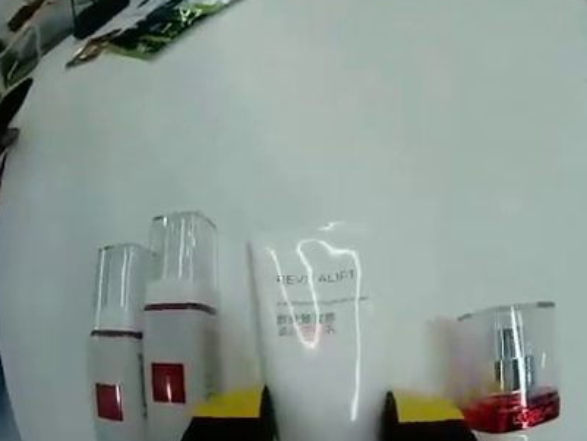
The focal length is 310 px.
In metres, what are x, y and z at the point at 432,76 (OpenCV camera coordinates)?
(0.097, -0.108, 0.192)

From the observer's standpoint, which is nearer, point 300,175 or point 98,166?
point 300,175

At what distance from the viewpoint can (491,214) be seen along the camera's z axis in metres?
0.145

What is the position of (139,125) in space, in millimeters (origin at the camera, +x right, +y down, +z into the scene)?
(-115, -73, 204)

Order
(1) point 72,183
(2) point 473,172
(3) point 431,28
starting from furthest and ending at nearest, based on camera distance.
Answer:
(3) point 431,28
(1) point 72,183
(2) point 473,172

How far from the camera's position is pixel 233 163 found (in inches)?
6.90

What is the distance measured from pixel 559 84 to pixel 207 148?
1.016ft

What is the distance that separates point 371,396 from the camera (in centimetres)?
10.6

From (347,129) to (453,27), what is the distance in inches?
7.22

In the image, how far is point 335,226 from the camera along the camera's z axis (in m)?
0.150

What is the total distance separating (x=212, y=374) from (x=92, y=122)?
0.233 metres

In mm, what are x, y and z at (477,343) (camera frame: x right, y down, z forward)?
(70, 46, 96)

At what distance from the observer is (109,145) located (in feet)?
0.658

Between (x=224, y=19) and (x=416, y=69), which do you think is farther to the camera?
(x=224, y=19)

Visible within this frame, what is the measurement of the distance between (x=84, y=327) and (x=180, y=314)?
9.4cm

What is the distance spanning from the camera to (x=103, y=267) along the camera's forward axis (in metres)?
0.125

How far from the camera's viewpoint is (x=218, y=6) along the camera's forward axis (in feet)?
0.864

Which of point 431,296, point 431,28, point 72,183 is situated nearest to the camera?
point 431,296

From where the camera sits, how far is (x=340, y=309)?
122 mm

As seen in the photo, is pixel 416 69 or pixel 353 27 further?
pixel 353 27

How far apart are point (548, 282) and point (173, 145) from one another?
24.0 centimetres

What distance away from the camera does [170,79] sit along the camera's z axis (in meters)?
0.221

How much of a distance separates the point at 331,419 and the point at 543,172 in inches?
7.64
